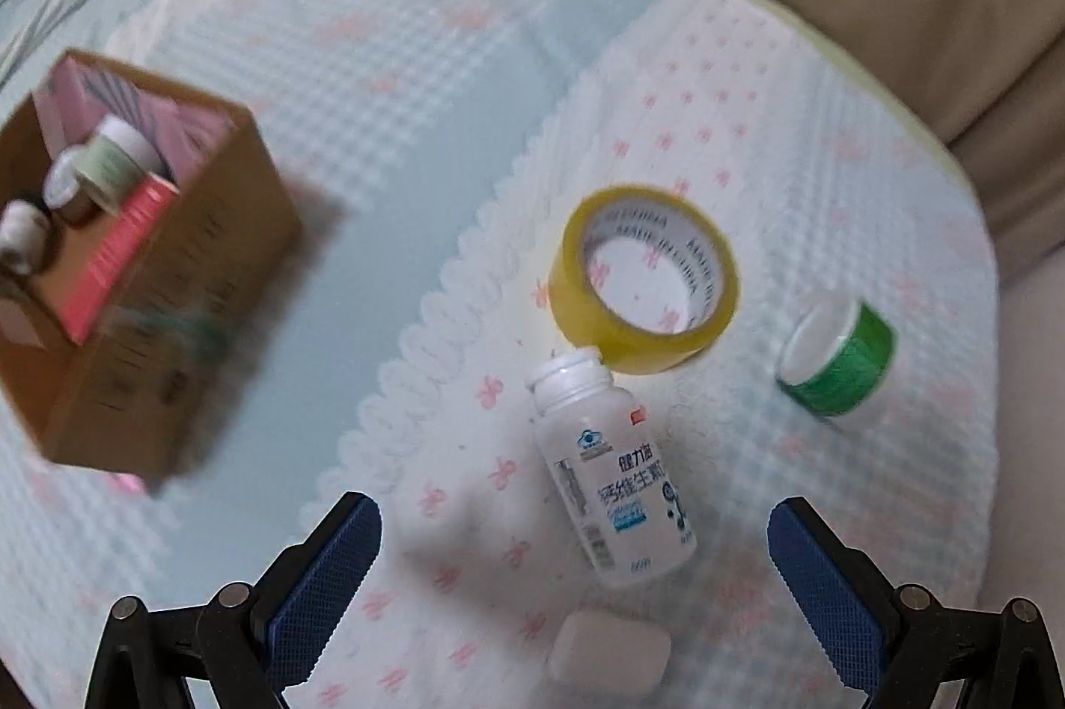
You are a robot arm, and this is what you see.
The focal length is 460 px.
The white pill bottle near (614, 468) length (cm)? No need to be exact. around 10 centimeters
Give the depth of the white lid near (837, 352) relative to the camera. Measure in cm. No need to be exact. Depth: 20 centimeters.
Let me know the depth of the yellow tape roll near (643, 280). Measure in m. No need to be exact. It's 0.25 meters away.
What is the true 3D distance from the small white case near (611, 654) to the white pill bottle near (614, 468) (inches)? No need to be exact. The distance is about 4 inches.
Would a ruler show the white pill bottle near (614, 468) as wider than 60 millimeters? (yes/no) no
